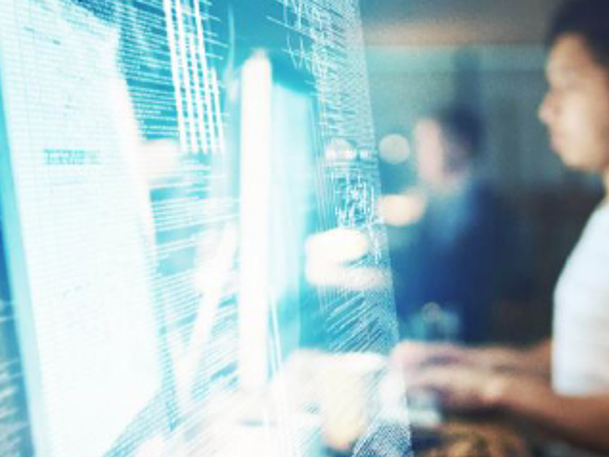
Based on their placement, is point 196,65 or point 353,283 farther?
point 353,283

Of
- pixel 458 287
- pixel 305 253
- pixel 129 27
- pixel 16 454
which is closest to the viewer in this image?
pixel 16 454

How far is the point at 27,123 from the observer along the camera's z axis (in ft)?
1.73

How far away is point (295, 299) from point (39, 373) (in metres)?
0.25

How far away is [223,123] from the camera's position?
2.26 feet

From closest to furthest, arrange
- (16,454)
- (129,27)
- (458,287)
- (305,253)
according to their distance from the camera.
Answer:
(16,454)
(129,27)
(305,253)
(458,287)

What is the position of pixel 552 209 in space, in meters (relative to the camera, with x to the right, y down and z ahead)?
(0.25, -0.02, 0.94)

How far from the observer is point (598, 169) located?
955mm

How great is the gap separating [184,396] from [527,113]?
45cm

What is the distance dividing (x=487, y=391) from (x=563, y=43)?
353 mm

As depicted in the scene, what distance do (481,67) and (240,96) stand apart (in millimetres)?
262

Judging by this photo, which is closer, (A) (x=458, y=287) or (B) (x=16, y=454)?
(B) (x=16, y=454)

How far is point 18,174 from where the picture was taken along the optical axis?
526 millimetres

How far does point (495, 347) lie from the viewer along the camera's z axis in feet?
3.15

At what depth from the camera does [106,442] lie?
55 cm

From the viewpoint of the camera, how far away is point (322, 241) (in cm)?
77

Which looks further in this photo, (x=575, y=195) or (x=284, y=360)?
(x=575, y=195)

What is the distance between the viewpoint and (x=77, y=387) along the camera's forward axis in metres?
0.54

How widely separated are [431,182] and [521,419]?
1.01ft

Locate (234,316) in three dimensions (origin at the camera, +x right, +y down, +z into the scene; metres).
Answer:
(-0.05, 0.06, 0.68)

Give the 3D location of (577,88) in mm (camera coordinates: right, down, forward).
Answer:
(272, -139, 932)

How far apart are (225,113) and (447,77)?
0.24 m

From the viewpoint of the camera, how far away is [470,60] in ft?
2.79
